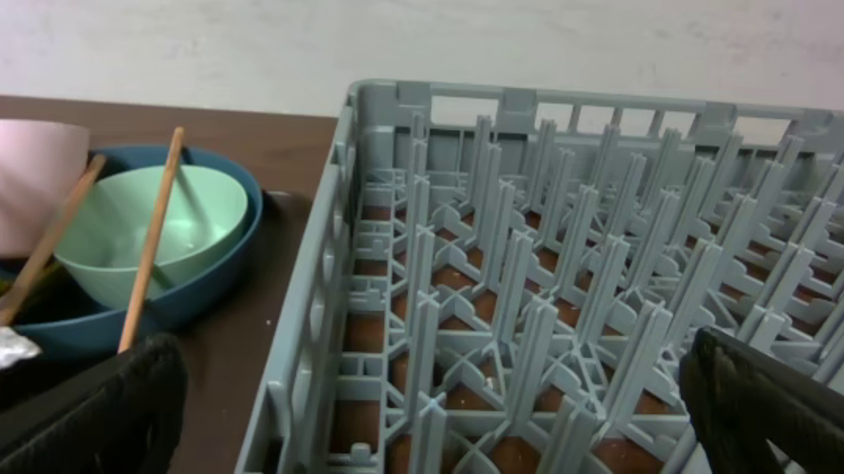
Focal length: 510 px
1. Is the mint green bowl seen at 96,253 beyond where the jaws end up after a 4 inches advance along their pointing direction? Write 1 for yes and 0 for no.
1
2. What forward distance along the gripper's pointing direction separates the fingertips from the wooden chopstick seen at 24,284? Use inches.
5.6 inches
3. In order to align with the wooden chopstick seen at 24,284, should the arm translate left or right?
left
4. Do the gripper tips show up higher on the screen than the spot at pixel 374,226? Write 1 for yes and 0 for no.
0
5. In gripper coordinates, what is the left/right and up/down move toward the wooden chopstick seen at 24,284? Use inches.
left 8.2 inches, down 3.2 inches
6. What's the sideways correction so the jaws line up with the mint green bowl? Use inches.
left 8.8 inches
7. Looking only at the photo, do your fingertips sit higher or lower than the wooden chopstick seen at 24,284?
lower
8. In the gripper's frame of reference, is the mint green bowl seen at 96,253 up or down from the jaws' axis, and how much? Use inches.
down 4.4 inches
